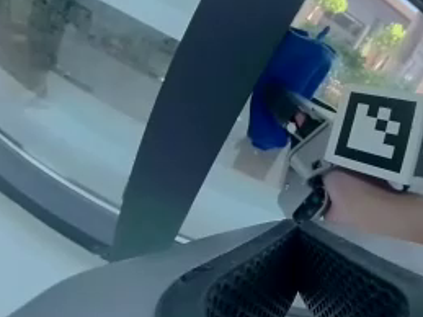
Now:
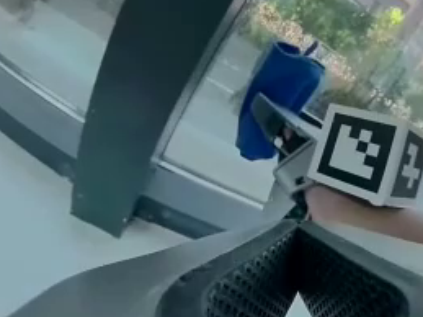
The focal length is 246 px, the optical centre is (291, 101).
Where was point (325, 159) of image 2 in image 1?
moved
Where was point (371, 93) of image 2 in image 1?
hidden
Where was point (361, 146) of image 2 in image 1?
moved
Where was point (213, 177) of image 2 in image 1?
hidden
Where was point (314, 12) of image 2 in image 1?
hidden
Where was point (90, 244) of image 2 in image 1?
hidden
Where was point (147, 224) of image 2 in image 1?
hidden
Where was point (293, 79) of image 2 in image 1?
moved
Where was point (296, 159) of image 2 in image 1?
moved
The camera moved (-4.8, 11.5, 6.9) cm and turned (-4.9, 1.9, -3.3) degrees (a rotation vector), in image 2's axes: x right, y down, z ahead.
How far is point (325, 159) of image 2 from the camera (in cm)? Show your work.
Match in image 1: it moved, so can't triangulate
Estimated depth ≈ 19.1 cm
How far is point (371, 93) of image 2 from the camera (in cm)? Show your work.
Match in image 1: hidden, so can't triangulate
Estimated depth ≈ 45.2 cm
